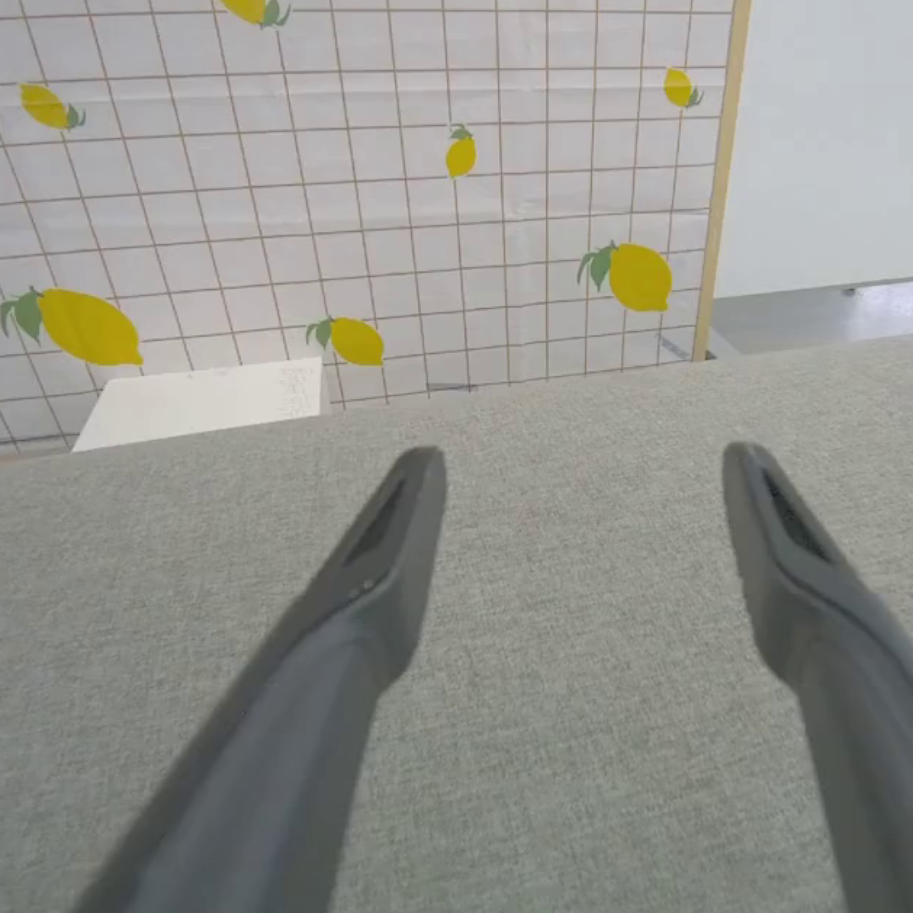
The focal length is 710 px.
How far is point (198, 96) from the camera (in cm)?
62.0
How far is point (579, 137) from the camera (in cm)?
72.6
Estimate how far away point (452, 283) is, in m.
0.774
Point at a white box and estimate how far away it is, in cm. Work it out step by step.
Location: (198, 404)
Opposite edges: (88, 416), (322, 380)
Span in pixels = sqrt((322 - 88)**2 + (416 - 380)**2) = 237 px
Actual span ~ 22.4 cm
Distance = focal length * actual span / span in pixels = 710 * 22.4 / 237 = 67.1 cm
